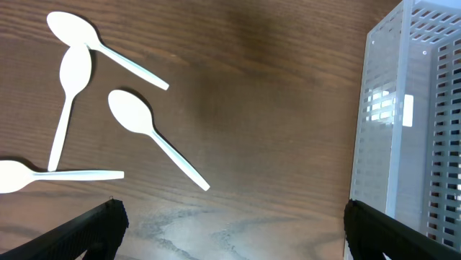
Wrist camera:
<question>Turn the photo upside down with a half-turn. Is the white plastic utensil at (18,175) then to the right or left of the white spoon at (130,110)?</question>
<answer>right</answer>
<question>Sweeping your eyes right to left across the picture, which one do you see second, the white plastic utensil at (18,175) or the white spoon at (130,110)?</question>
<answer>the white plastic utensil</answer>
